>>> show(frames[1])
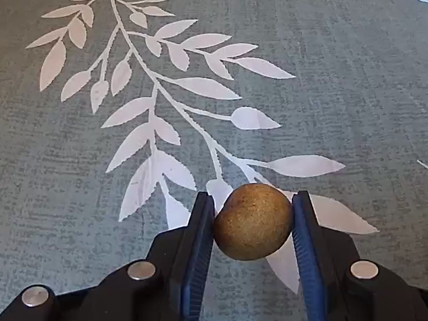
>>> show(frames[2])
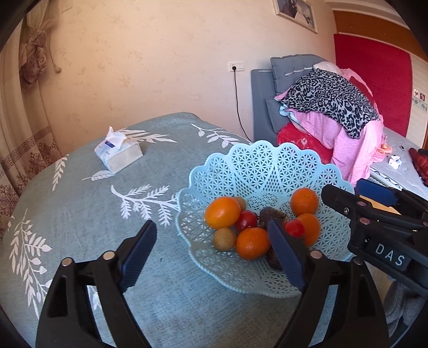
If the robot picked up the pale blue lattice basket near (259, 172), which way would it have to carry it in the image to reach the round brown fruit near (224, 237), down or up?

down

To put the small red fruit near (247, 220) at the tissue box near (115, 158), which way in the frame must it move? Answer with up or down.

up

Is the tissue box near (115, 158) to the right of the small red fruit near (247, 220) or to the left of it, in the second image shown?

left

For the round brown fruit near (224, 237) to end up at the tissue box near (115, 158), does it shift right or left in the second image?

left

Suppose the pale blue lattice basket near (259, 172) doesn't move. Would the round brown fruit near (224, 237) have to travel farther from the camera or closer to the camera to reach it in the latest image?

farther

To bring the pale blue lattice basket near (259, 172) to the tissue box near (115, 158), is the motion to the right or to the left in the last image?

left

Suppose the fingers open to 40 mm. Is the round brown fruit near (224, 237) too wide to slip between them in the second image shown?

nope

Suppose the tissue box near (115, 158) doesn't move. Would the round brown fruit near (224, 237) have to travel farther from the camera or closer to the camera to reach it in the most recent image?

farther

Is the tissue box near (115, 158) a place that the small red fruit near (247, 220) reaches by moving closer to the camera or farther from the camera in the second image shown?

farther

